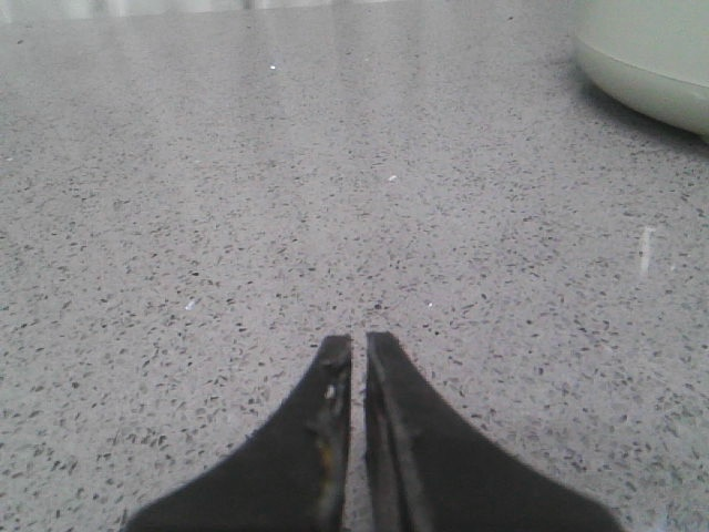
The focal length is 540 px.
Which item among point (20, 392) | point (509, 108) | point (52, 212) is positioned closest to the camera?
point (20, 392)

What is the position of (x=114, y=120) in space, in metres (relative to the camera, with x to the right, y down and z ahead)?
(-0.156, -0.080, 0.356)

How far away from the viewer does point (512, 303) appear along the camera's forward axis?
0.639ft

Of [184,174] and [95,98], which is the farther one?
[95,98]

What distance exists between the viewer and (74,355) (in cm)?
18.6

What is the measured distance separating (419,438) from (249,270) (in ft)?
0.510

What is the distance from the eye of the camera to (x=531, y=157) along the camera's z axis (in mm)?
284

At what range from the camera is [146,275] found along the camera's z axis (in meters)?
0.220

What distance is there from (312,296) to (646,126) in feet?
0.721

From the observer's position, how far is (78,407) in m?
0.168

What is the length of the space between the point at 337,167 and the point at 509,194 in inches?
3.49

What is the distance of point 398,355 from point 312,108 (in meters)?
0.282

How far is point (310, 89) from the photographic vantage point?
389 millimetres

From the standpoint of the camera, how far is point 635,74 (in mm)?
273

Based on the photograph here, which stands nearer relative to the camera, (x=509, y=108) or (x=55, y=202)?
(x=55, y=202)

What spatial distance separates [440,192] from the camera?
26.1 centimetres

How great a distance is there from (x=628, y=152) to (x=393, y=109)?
0.458ft

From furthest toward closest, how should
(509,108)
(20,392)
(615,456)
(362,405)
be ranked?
(509,108), (20,392), (615,456), (362,405)

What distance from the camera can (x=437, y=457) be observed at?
67mm

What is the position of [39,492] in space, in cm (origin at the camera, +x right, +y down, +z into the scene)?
(-8.3, 6.6, 14.5)

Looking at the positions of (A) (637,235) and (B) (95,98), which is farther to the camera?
(B) (95,98)

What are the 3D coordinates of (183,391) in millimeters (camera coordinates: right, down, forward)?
(-53, 46, 170)

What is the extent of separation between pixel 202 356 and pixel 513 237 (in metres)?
0.131
